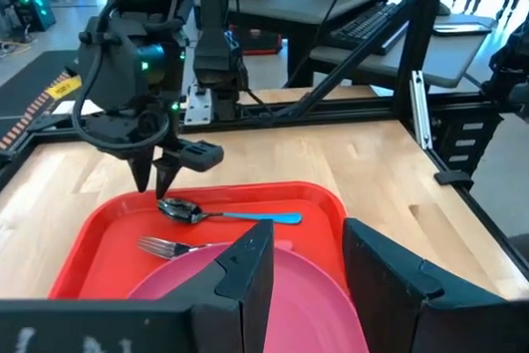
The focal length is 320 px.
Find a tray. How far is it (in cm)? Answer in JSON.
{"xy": [108, 267], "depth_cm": 39.7}
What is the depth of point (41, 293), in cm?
36.7
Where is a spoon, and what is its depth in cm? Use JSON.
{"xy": [180, 209], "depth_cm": 44.9}
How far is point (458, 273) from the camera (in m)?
0.393
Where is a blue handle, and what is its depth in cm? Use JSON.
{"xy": [284, 218], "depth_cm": 45.6}
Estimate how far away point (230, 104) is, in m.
0.632
